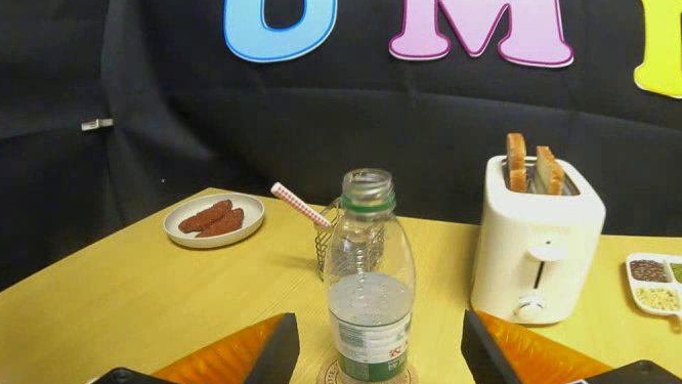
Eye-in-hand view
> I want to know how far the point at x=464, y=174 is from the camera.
About 61.0 cm.
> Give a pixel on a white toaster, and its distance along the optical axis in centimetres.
x=536, y=251, 25.6 cm
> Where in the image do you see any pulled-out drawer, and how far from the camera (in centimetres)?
I can't tell, because I don't see any pulled-out drawer.
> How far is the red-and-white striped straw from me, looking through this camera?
Its depth is about 37.4 cm.
